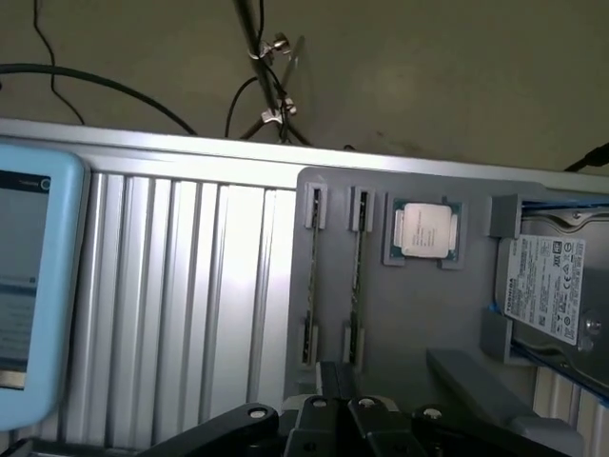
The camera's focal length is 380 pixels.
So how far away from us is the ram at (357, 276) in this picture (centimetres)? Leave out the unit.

30.1

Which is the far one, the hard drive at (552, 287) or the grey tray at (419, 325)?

grey tray

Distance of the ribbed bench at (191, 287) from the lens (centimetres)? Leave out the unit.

31.9

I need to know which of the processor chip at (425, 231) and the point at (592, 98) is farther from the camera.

point at (592, 98)

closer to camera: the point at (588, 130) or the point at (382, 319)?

point at (382, 319)

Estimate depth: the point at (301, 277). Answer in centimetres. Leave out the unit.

30.4

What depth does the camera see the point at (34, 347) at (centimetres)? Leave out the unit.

28.3

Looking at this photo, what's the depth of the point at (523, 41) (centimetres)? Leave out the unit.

117.7

